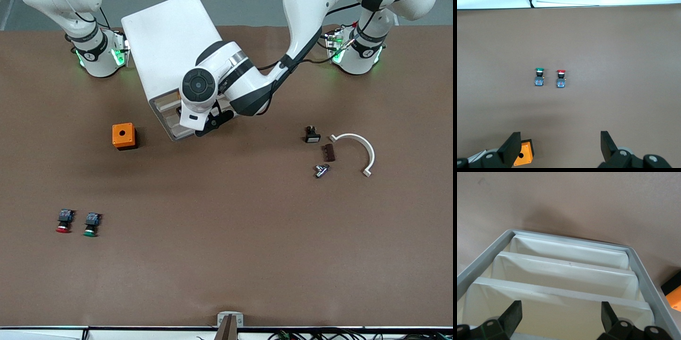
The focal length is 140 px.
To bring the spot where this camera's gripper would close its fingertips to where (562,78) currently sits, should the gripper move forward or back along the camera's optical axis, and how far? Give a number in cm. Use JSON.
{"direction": "forward", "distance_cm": 44.4}

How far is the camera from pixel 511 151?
0.409ft

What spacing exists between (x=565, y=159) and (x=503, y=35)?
0.642 metres

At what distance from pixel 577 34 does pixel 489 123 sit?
22.64 inches

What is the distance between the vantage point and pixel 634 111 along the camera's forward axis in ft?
2.101

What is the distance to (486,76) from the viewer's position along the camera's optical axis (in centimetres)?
61.3

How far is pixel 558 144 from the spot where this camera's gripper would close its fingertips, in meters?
0.517

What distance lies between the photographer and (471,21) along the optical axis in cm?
60.6

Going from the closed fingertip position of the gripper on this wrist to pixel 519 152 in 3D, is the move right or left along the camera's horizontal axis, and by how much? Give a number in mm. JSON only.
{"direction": "left", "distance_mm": 43}

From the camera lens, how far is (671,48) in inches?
25.17

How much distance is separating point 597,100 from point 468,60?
0.617 metres

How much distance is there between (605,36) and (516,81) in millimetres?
459

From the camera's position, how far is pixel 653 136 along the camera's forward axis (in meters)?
0.645

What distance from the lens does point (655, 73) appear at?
2.100 feet

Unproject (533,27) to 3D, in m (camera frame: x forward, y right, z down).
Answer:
(0.616, -0.166, -0.261)

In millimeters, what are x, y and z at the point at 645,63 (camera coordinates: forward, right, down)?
(637, 360, -101)

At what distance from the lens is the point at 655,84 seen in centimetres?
64.1

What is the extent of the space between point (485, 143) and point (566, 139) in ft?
1.239

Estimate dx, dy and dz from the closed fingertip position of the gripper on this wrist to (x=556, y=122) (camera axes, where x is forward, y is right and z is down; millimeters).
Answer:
(464, -51, 115)

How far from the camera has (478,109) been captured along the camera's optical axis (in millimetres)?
614

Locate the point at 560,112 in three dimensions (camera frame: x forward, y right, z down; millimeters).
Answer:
(628, -43, 128)

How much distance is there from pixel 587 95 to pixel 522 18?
1.513 ft
